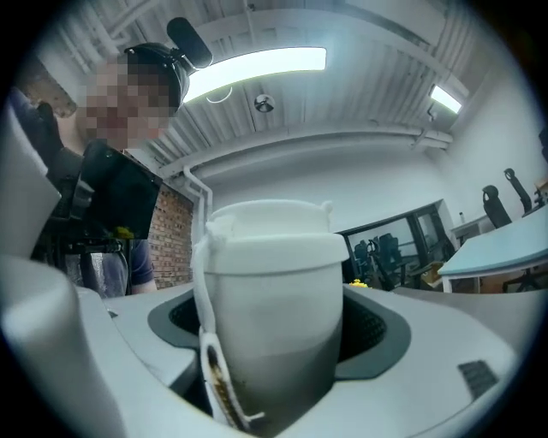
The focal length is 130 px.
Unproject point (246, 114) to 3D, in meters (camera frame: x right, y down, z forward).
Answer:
(-0.368, -1.338, 1.378)

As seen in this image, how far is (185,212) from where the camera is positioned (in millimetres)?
1692

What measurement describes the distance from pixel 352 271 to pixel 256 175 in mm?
2016

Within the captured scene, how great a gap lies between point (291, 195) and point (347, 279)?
4.704ft

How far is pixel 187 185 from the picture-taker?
4.800 ft

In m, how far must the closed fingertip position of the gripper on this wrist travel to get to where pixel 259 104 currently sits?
1.351

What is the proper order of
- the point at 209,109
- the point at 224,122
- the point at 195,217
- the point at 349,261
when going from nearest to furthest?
the point at 209,109
the point at 224,122
the point at 349,261
the point at 195,217

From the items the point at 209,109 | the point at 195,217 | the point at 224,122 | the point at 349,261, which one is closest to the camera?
the point at 209,109

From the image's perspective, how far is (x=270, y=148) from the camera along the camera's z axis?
140.0 cm

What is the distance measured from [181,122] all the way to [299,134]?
1471 millimetres

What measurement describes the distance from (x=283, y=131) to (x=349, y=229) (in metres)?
1.420

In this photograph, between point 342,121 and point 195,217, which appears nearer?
point 342,121

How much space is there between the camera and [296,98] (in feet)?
4.205

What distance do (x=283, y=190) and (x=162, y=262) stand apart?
1758mm

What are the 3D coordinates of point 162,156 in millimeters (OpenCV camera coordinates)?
(-1405, -773, 1213)

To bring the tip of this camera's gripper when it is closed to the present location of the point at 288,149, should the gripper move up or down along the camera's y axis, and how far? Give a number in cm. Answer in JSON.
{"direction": "up", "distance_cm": 86.2}

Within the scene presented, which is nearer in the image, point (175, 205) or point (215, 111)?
point (215, 111)

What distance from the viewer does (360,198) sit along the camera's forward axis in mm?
1599

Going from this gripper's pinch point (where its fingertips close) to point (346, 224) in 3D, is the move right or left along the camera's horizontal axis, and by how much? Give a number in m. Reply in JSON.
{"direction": "right", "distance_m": 0.920}

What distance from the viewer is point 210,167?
1.437m

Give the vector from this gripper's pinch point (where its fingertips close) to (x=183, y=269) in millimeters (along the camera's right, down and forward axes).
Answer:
(-1167, 609, 1290)

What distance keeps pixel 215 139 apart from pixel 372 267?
295.0 centimetres

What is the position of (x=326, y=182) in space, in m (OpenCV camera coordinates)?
(0.746, -0.506, 1.744)

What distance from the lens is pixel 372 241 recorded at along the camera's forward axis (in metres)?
1.640

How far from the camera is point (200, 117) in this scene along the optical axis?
1.236 m

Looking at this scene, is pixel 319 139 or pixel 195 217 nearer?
pixel 319 139

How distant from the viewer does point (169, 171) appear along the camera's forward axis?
125.3 cm
